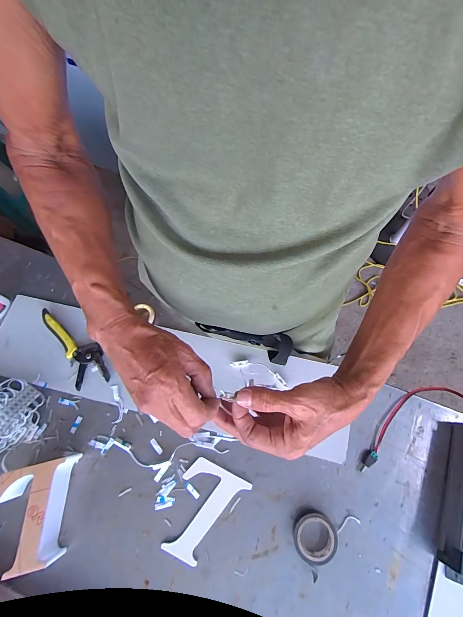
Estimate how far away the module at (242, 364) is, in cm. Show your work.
Endpoints: (230, 366), (252, 362)
Real size ≈ 3.5 cm
Apparent size = √((252 − 230)² + (366 − 362)²) = 22 px
Focal length ≈ 290 px
Depth = focal length × real size ÷ apparent size = 290 × 3.5 ÷ 22 = 46.1 cm
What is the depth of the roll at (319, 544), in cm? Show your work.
Endpoints: (315, 509), (315, 566)
Real size ≈ 7.6 cm
Apparent size = 566 − 509 = 57 px
Depth = focal length × real size ÷ apparent size = 290 × 7.6 ÷ 57 = 38.7 cm
